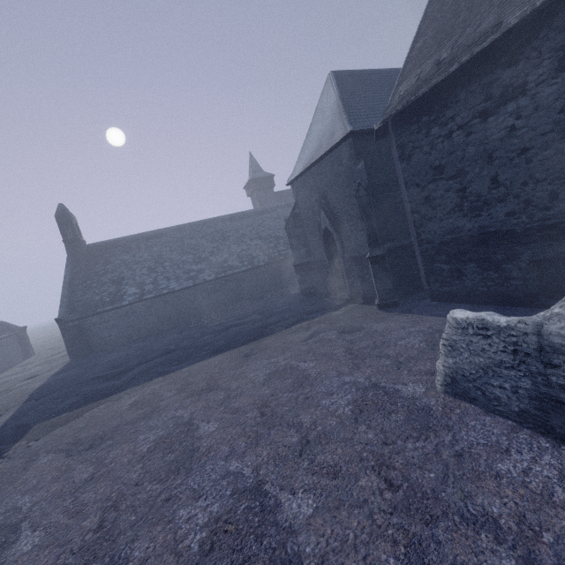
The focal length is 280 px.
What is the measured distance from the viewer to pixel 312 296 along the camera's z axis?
62.2ft

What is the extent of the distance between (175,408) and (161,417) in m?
0.43

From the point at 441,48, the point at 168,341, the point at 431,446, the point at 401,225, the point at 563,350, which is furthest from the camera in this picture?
the point at 168,341

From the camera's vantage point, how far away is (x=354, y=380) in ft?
22.9

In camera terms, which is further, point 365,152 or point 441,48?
point 365,152

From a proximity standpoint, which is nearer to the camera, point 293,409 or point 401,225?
point 293,409

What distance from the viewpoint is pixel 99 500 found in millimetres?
5242

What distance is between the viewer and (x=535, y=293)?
26.6ft

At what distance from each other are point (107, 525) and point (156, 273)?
2201 centimetres

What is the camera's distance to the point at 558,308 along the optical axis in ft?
11.9

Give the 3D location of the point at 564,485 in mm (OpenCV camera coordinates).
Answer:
(3317, 2383, 3322)

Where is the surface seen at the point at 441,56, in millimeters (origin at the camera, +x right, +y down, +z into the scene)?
(4817, -6845, 8539)

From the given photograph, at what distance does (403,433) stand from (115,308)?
22.7 m

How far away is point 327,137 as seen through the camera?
1418 cm

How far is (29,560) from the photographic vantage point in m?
4.37

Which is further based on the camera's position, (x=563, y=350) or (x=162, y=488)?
(x=162, y=488)

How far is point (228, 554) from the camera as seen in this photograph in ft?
11.8

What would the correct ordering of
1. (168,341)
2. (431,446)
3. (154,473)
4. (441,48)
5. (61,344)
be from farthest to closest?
(61,344), (168,341), (441,48), (154,473), (431,446)

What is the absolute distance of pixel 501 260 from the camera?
8539 millimetres

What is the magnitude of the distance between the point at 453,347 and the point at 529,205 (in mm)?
5323

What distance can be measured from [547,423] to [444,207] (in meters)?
7.55

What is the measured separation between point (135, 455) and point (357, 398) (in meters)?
5.13

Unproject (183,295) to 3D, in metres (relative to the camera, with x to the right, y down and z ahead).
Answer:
(-8.32, 1.07, 23.67)
